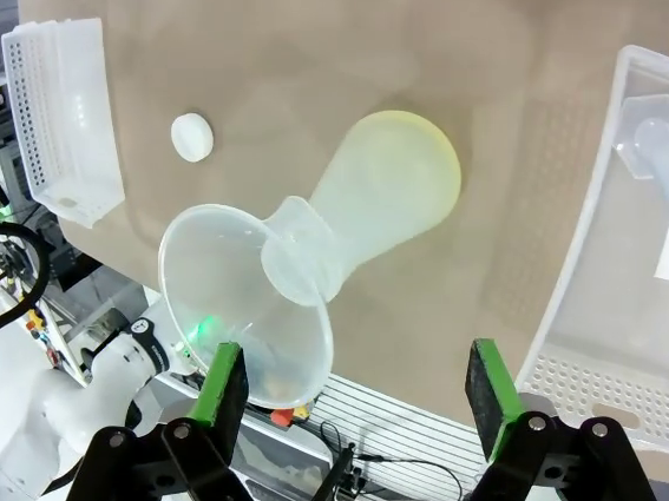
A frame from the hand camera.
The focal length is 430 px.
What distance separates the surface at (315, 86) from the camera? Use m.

0.352 m.

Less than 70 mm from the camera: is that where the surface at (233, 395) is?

no

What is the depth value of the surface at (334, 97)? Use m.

Around 0.349 m.

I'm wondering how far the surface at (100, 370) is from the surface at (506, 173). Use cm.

Straight line: 75.2 cm.

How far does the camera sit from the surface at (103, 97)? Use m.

The camera is 0.482 m from the surface at (103, 97).

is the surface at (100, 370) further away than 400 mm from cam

yes

